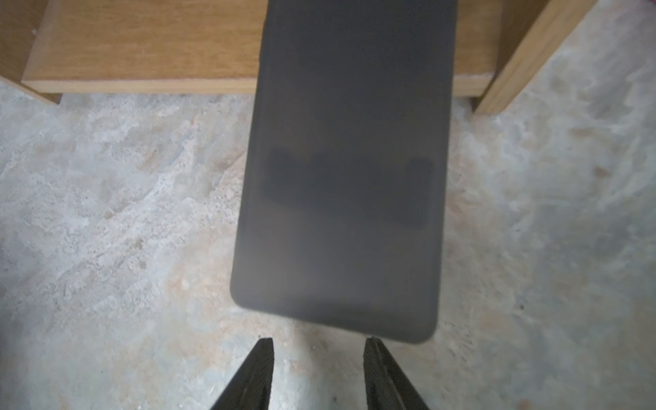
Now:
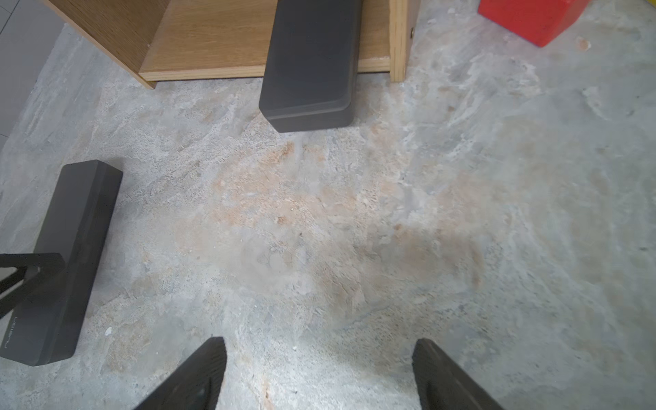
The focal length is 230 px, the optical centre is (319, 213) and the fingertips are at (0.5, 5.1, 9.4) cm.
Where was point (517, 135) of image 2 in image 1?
out of view
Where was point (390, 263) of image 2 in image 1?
out of view
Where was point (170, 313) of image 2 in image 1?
out of view
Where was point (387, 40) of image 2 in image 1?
[496, 45]
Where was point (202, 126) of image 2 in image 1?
[142, 175]
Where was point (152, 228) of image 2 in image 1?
[71, 356]
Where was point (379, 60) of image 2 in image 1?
[469, 79]
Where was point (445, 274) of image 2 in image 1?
out of view
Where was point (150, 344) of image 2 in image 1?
out of view
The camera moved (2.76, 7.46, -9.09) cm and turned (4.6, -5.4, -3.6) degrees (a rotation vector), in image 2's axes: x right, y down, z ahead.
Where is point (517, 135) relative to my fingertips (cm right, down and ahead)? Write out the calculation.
In image 1: out of view, so can't triangulate
Depth by eye ≈ 15.9 cm
Right of the camera ≈ 13.7 cm
Down from the camera ≈ -5.0 cm
From the fingertips = (right, down, depth) - fingertips = (13.7, -5.0, 15.9) - (0.5, 5.1, 9.4) = (13.2, -10.1, 6.5) cm
Is that point where the fingertips would close? no
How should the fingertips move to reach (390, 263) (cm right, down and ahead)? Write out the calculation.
In image 1: out of view, so can't triangulate
Depth by eye ≈ 16.4 cm
Right of the camera ≈ 5.0 cm
Down from the camera ≈ 3.3 cm
From the fingertips = (right, down, depth) - fingertips = (5.0, 3.3, 16.4) - (0.5, 5.1, 9.4) = (4.5, -1.8, 7.0) cm
Is that point where the fingertips would close? no
